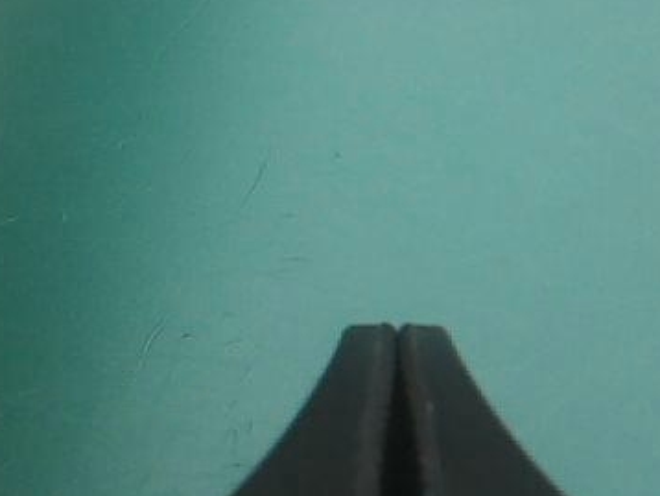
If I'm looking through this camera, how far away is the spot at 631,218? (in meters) I'd say 0.426 meters.
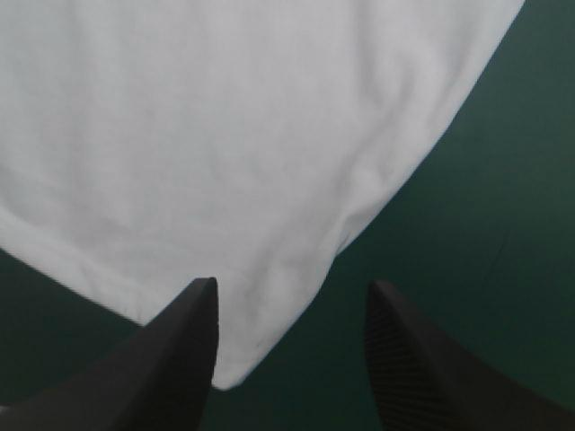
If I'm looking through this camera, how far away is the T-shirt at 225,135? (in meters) I'd say 0.225 meters.
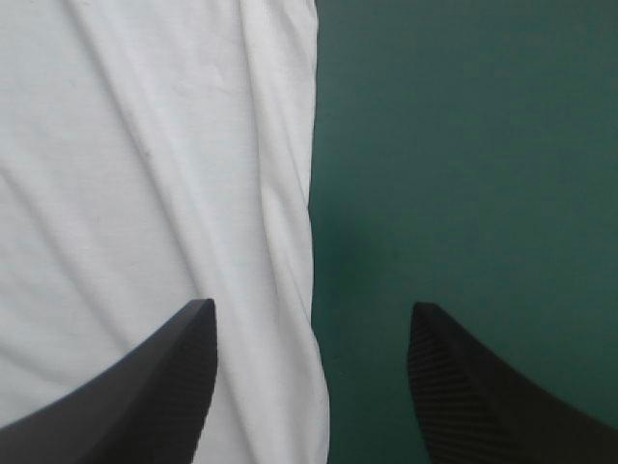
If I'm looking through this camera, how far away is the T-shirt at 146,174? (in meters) I'd say 0.298 meters.
